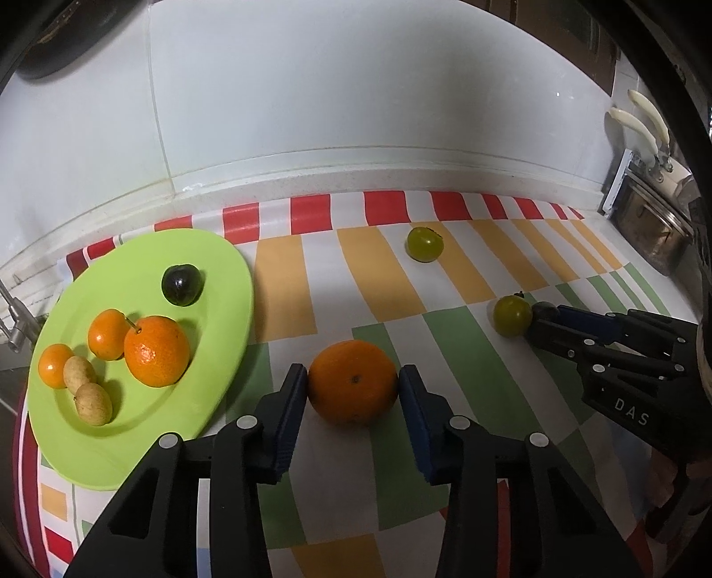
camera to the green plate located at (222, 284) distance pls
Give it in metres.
0.17 m.

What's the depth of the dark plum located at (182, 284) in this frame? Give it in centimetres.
15 cm.

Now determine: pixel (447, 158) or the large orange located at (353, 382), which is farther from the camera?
Pixel (447, 158).

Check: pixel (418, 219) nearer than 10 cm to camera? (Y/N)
N.

